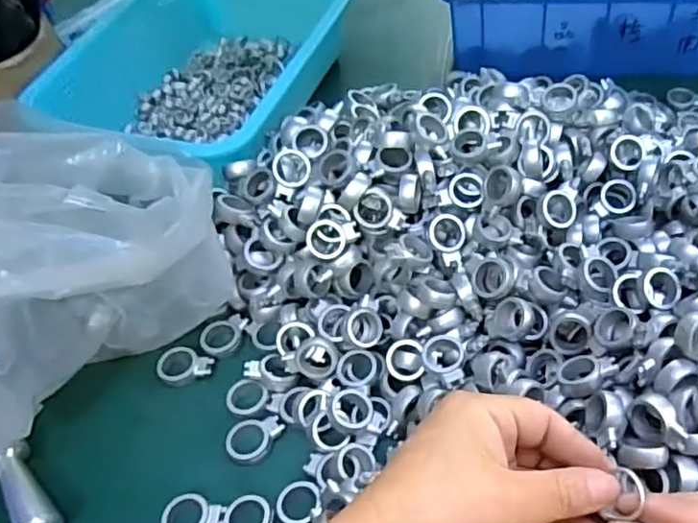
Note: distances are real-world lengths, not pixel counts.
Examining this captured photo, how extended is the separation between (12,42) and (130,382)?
275 millimetres

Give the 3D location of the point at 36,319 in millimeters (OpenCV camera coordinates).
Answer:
(-162, 34, 375)

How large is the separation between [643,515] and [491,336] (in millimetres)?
161

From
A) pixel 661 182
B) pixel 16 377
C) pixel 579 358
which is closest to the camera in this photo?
pixel 579 358

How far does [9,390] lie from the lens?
1.204ft

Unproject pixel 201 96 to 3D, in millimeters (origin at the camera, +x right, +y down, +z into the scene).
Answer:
(-124, -146, 616)

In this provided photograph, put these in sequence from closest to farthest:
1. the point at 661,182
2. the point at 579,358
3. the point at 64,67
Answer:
the point at 579,358
the point at 661,182
the point at 64,67

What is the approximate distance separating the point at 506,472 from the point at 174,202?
0.23 meters

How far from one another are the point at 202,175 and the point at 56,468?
7.99 inches

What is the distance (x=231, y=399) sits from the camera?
0.41 meters

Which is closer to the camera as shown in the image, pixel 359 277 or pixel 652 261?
pixel 652 261

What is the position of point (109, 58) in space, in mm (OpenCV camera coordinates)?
(-193, -170, 601)

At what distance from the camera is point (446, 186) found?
0.42 meters

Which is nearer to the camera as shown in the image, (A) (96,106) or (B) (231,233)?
(B) (231,233)

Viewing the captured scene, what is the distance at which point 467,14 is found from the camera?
1.819 feet

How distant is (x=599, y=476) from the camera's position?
0.24 metres

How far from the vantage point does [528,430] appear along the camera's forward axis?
0.25 metres

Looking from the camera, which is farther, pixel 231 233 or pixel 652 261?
pixel 231 233

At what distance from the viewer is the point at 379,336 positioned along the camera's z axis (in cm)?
40.4

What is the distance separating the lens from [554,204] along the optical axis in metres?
0.41

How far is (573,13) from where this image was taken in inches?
21.12

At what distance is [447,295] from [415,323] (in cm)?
3.2

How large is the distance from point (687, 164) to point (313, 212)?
25.8 cm
